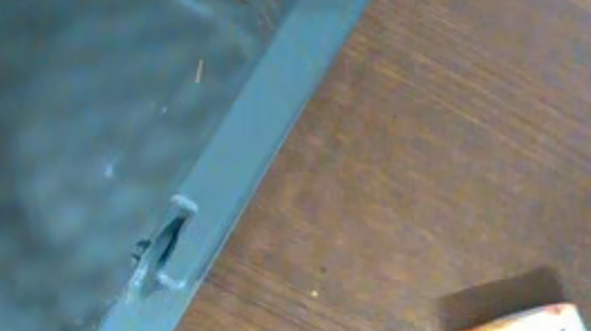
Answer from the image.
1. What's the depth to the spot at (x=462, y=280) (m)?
The spot at (x=462, y=280) sits about 0.454 m away.
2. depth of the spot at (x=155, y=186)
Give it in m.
0.434 m.
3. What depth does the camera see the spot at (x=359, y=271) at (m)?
0.454 m or so.
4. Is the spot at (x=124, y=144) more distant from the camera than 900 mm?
No.
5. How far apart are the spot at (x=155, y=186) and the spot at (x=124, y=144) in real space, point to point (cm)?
It comes to 3.2 cm.
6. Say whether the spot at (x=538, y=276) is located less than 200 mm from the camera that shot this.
No.
